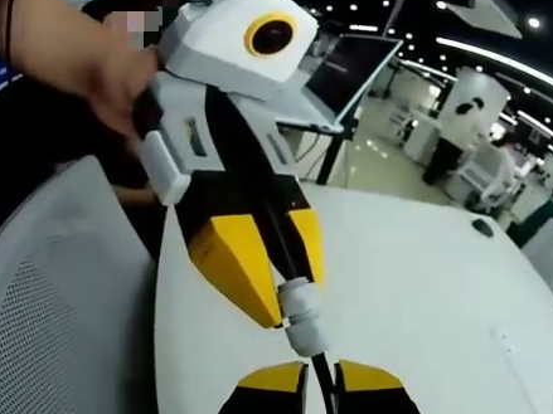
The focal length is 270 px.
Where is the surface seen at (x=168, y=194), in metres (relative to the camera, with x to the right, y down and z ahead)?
(-0.045, -0.006, 0.104)

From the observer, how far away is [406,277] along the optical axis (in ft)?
1.432

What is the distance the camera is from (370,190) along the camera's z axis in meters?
2.578

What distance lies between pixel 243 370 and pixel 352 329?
15.9cm

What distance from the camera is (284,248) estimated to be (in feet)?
0.397

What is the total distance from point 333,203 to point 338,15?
5466 mm

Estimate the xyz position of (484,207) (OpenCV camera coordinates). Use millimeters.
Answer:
(2361, -63, 2387)

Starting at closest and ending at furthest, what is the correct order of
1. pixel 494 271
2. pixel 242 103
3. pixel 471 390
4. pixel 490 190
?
1. pixel 242 103
2. pixel 471 390
3. pixel 494 271
4. pixel 490 190

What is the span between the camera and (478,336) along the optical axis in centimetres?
34.3

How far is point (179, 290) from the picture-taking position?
1.025 feet

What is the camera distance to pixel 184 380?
22.1 centimetres

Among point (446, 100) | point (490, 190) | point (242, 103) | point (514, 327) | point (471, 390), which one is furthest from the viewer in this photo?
point (446, 100)

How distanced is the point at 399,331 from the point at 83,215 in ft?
1.442

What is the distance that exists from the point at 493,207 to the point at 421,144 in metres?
1.564

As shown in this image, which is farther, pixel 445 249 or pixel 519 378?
pixel 445 249

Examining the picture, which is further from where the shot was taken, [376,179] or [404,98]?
[404,98]

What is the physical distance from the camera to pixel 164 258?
34.5 centimetres

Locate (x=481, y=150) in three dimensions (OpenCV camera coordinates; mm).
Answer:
(2249, -711, 2291)

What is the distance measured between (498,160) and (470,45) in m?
2.956

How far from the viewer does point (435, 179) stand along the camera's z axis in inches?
127.85

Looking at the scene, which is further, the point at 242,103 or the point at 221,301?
the point at 221,301

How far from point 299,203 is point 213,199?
0.156 feet

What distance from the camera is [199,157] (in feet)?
0.367
